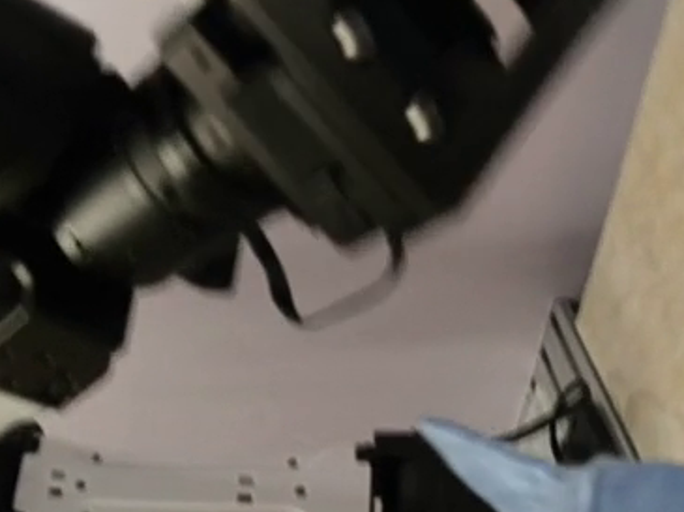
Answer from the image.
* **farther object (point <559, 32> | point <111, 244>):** point <111, 244>
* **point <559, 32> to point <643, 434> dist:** 0.40m
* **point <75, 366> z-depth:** 0.30m
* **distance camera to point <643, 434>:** 0.52m
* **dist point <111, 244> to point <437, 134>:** 0.13m
